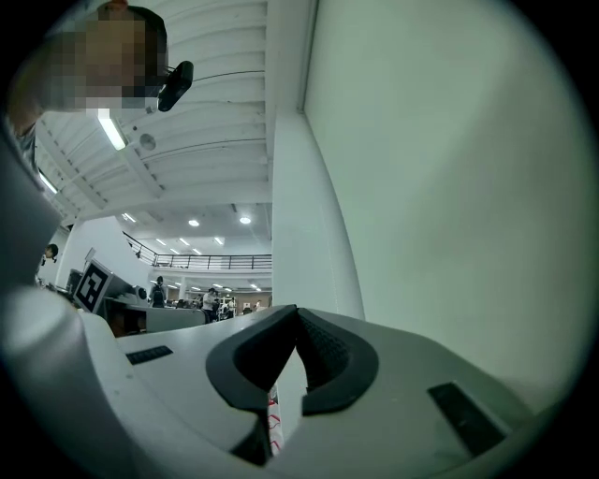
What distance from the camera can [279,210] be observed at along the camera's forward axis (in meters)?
0.426

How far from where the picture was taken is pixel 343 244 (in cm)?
38.8

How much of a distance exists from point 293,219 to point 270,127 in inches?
47.63

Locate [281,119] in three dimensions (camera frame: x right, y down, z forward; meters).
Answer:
(-0.106, -0.805, 0.780)

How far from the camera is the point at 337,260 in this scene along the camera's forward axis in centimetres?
36.4

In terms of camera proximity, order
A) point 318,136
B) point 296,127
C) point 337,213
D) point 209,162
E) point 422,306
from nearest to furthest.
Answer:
point 422,306 < point 337,213 < point 318,136 < point 296,127 < point 209,162

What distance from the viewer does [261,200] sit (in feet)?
6.125

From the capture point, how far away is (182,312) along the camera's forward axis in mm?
130

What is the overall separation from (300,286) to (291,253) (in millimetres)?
90

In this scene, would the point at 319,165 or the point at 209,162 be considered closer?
the point at 319,165

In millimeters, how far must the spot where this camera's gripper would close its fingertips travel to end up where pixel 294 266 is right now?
246

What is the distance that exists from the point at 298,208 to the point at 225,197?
1745 mm

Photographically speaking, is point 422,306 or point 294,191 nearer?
point 422,306

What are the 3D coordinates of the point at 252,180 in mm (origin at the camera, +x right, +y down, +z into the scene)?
(-621, -817, 1828)

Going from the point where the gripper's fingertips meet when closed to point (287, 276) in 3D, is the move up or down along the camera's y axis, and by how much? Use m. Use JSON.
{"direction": "down", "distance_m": 0.039}

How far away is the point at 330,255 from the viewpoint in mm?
370

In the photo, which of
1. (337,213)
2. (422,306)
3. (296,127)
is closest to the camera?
(422,306)

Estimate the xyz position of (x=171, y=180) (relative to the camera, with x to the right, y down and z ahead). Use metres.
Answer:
(-1.816, -0.855, 1.561)

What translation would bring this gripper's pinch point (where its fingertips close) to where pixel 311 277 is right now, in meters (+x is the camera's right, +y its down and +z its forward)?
(0.042, 0.042, 0.234)

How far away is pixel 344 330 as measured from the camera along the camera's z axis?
0.071 meters

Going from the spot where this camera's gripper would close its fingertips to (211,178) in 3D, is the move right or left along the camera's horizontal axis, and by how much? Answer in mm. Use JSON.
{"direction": "left", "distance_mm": 1180}

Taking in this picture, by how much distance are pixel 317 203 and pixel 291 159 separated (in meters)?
0.261

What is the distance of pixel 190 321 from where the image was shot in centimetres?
13.1

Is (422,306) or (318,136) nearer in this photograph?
(422,306)

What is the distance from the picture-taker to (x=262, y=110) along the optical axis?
3.469 ft

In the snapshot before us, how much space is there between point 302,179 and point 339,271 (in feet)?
1.156

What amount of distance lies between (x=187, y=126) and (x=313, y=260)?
182.6 centimetres
